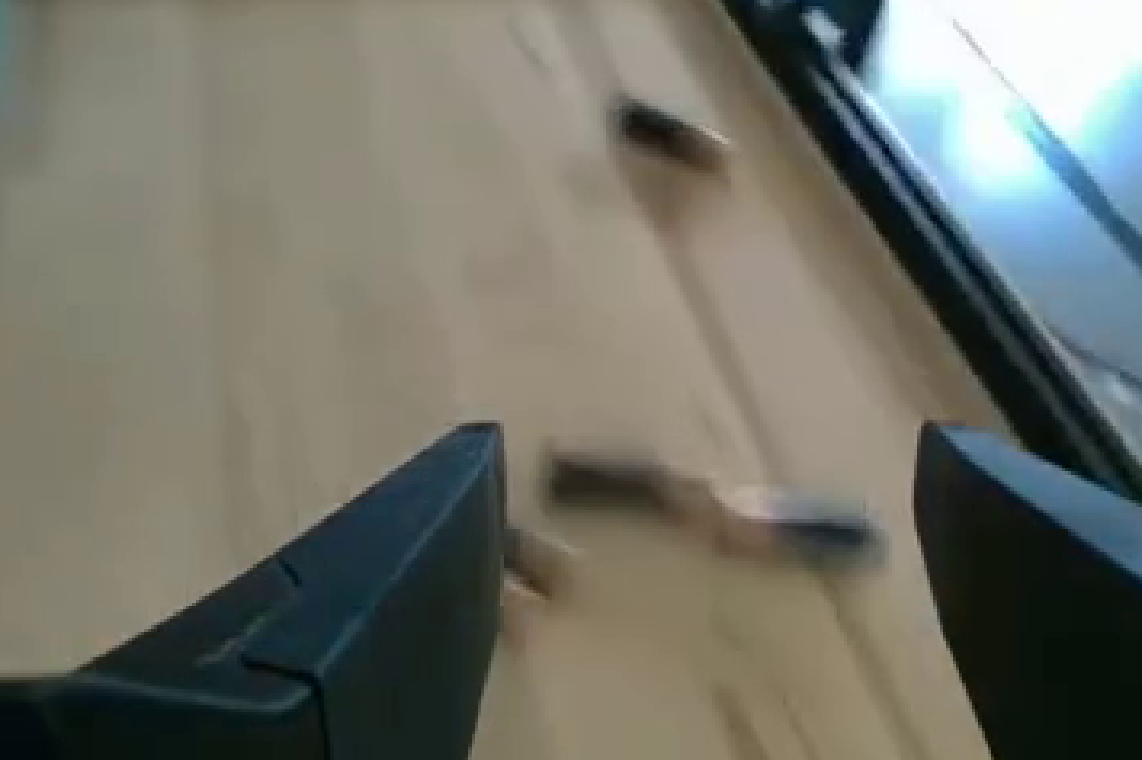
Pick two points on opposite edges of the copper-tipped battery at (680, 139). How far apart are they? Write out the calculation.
True size ≈ 5.1 cm
Endpoints: (613, 111), (725, 158)
Size in the image = sqrt((725 - 613)^2 + (158 - 111)^2) = 121 px
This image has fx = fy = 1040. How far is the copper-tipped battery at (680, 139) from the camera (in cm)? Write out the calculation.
Depth = focal length * true size / size in the image = 1040 * 5.1 / 121 = 43.8 cm
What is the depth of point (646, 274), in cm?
37.9
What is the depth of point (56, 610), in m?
0.253
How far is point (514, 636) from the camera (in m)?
0.273
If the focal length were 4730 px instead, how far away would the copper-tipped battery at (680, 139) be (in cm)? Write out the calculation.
Depth = focal length * true size / size in the image = 4730 * 5.1 / 121 = 199.4 cm
